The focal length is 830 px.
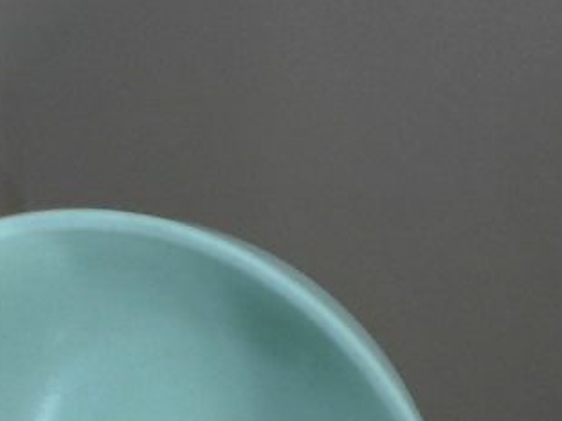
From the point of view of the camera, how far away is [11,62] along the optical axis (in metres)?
0.315

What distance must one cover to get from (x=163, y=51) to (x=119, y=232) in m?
0.119

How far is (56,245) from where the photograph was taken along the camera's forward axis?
0.640ft

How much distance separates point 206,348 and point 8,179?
0.502ft

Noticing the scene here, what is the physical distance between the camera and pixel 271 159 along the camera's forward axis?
0.291 meters

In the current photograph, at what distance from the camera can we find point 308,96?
0.284 meters

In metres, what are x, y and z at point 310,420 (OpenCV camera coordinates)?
(0.007, 0.049, 0.200)

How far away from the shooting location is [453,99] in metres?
0.270

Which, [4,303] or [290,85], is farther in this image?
[290,85]

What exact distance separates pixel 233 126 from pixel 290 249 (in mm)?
47

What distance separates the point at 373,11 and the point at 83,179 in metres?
0.122

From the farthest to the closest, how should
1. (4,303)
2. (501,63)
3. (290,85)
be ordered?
(290,85)
(501,63)
(4,303)

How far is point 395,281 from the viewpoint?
283 mm

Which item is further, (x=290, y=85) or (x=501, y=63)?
(x=290, y=85)

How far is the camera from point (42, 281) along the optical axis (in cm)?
19.7

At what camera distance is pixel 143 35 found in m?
0.299

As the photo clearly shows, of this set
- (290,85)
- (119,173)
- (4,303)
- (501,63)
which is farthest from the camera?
(119,173)

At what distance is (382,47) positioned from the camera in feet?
0.901

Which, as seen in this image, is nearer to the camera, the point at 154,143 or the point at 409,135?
the point at 409,135

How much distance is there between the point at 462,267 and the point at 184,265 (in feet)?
0.370

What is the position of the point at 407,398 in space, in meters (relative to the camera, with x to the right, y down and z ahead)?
(0.042, 0.062, 0.280)

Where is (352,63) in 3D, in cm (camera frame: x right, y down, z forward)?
(2.4, -5.0, 27.8)

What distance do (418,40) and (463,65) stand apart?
0.057 feet
